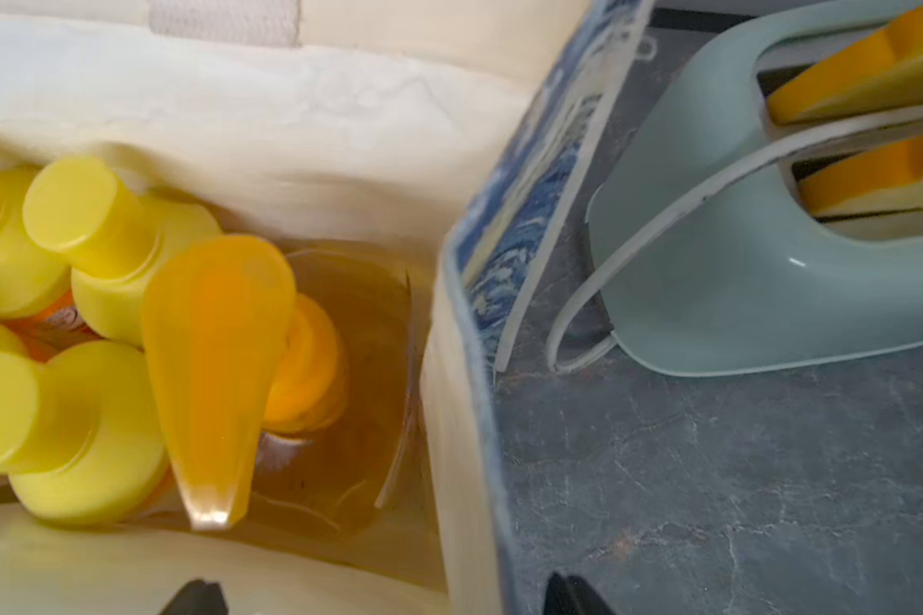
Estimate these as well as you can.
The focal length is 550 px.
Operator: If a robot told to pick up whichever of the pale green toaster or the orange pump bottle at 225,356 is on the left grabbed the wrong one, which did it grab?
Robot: The pale green toaster
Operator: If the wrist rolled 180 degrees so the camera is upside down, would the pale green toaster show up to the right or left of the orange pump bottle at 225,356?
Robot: Left
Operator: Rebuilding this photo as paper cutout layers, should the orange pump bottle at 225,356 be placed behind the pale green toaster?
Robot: No
